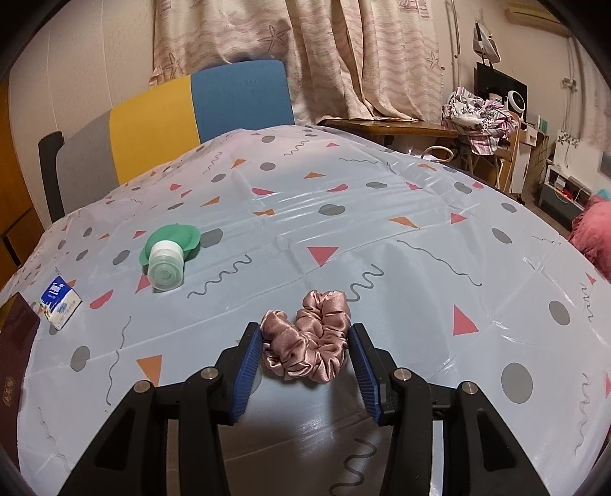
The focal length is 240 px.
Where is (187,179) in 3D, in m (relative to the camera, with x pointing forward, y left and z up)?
(0.449, 0.256, 0.192)

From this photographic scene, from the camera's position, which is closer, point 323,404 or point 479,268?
point 323,404

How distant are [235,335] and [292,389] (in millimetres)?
57

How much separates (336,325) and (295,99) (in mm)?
1160

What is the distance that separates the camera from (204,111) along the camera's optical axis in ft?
2.265

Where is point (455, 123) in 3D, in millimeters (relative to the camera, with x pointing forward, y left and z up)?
(1012, -927, 876)

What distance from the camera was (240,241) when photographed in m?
0.243

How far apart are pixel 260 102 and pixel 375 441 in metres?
0.996

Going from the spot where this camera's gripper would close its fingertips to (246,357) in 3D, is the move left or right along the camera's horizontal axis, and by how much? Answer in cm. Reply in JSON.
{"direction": "left", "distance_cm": 2.5}

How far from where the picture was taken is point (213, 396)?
69 millimetres

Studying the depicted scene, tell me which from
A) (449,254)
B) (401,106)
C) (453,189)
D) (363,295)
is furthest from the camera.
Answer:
(401,106)

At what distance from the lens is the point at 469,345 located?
4.86 inches

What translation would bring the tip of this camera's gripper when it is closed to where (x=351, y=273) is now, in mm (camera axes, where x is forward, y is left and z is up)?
(60, -38, 31)

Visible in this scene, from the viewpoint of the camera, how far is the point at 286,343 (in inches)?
4.18

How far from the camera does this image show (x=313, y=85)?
85.5 centimetres

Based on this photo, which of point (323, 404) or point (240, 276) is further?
point (240, 276)

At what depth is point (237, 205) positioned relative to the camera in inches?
12.16

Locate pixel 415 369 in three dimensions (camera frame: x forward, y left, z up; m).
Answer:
(0.119, -0.067, -0.062)

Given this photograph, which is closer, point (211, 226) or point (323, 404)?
point (323, 404)

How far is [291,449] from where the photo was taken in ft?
0.305

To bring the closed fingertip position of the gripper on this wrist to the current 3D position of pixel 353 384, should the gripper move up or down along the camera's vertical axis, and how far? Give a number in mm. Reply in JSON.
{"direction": "down", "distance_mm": 30}

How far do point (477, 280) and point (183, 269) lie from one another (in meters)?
0.280

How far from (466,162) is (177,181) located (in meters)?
1.672

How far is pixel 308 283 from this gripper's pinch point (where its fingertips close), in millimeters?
61

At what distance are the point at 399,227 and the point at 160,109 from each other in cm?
95.2

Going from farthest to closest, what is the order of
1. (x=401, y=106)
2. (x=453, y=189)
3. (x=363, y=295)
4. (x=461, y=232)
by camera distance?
1. (x=401, y=106)
2. (x=453, y=189)
3. (x=461, y=232)
4. (x=363, y=295)

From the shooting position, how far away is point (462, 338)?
128 millimetres
